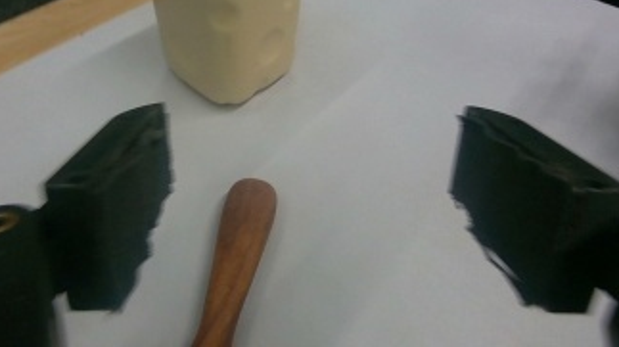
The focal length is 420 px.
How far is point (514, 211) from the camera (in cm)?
7.7
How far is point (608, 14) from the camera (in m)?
0.419
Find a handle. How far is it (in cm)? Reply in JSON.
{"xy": [238, 257], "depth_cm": 21.8}
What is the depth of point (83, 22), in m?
0.408
